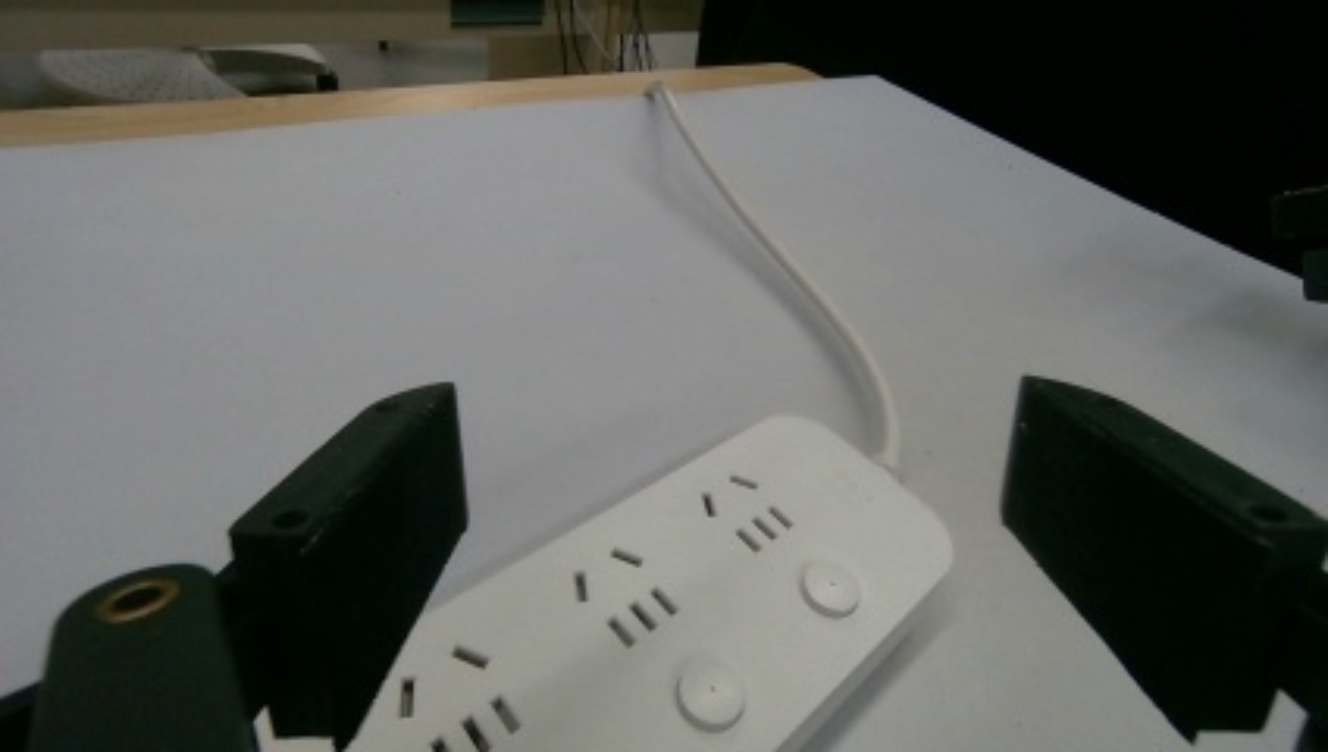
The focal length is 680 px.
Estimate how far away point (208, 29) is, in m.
1.180
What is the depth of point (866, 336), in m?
0.306
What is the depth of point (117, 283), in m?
0.254
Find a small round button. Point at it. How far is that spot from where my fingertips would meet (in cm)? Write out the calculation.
Where the fingertips would meet: at (722, 421), depth ≈ 11.4 cm
Small round button: at (831, 590), depth ≈ 16.4 cm
Ahead = object depth - fingertip depth = 16.4 - 11.4 = 5.0 cm
Right of the fingertips ≈ 3.1 cm
Down from the fingertips ≈ 4.4 cm
Total distance = √(ahead² + right² + down²) = √(5.0² + 3.1² + 4.4²) = 7.3 cm
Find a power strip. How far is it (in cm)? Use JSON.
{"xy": [684, 631], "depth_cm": 15.2}
